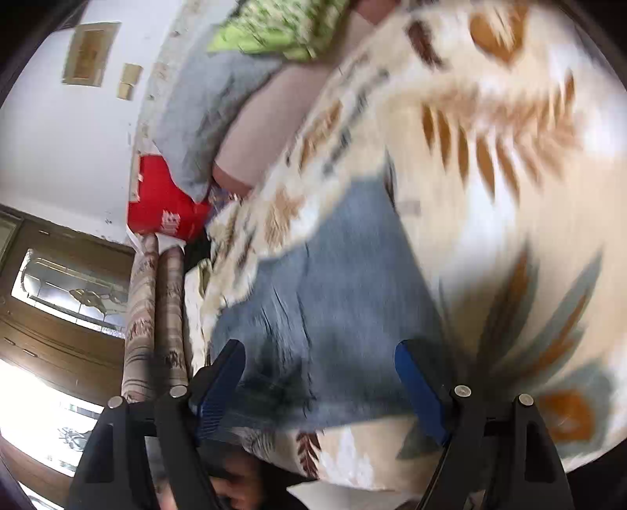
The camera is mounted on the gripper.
Relative to the point at (184, 399), the point at (408, 128) is further back by 100 millimeters.
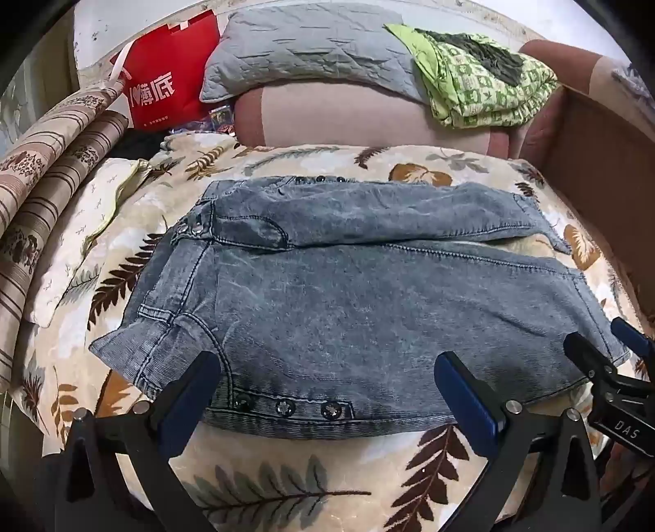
Relative to the point at (185, 427), the point at (240, 348) is further back by 110 millimeters.
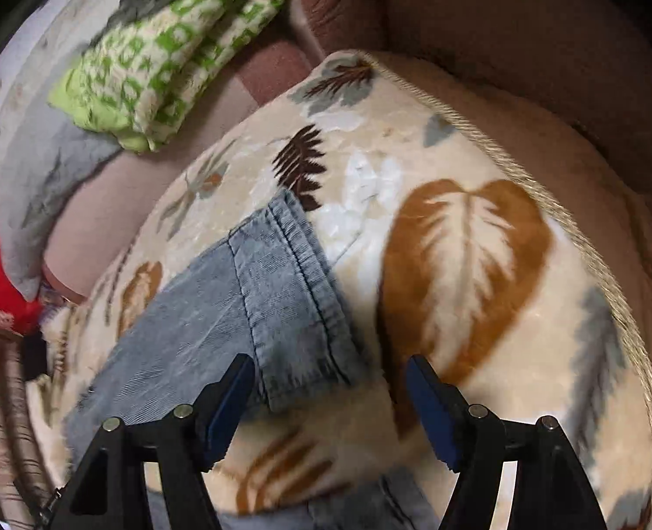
Relative to the point at (535, 289), the point at (248, 442) is further back by 28 millimeters.
